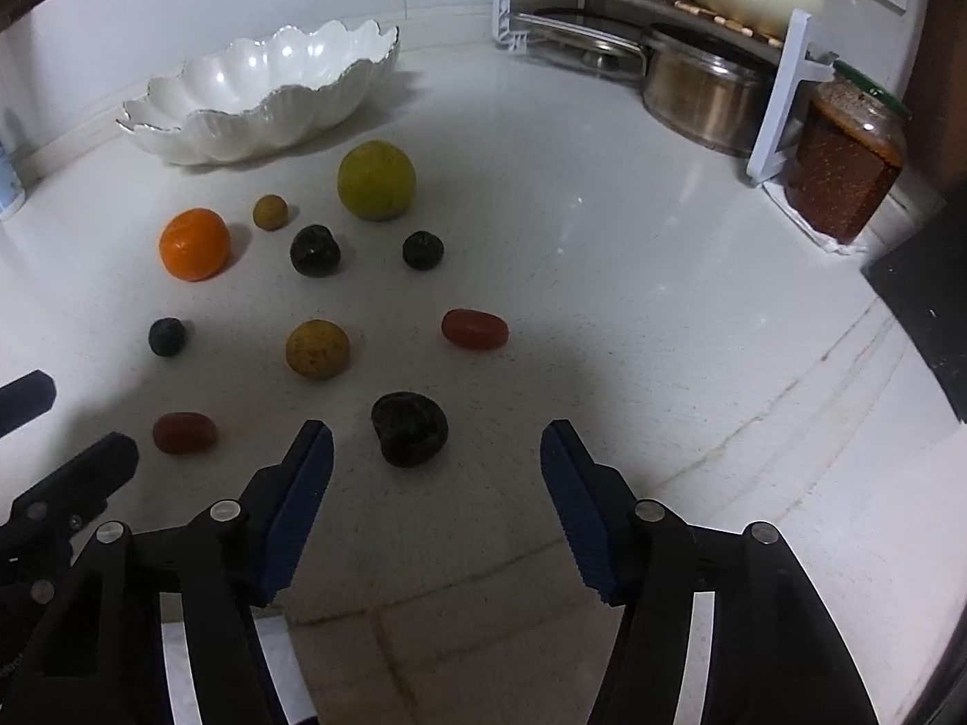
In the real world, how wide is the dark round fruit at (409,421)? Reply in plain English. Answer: Around 2.5 cm, I'd say.
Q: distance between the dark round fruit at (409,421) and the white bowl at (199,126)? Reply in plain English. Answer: roughly 25.3 cm
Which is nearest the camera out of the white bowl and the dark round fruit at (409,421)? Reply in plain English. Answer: Should be the dark round fruit.
